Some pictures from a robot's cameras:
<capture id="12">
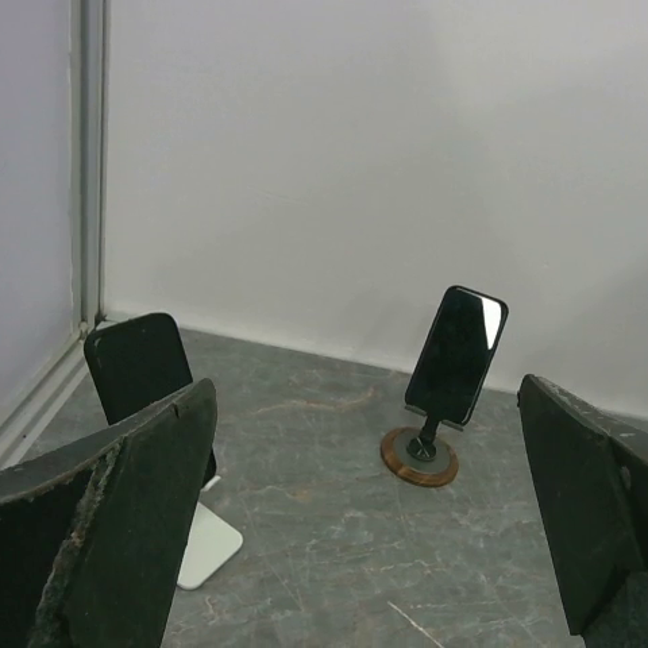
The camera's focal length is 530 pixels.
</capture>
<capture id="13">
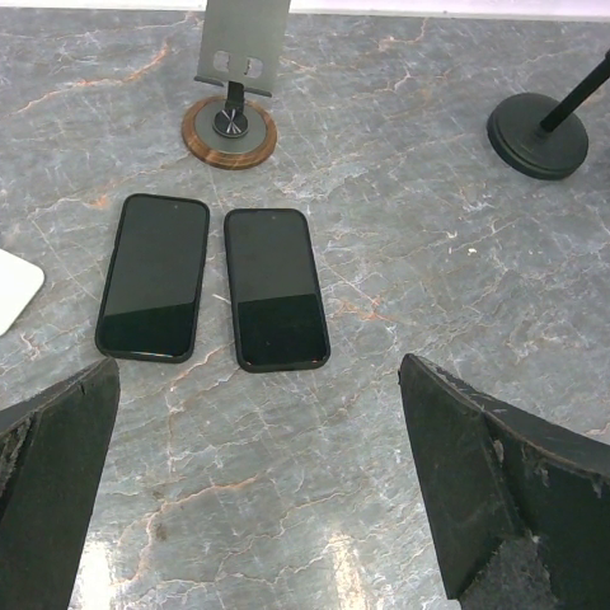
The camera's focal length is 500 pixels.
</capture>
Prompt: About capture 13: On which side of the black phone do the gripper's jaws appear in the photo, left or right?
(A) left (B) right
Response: B

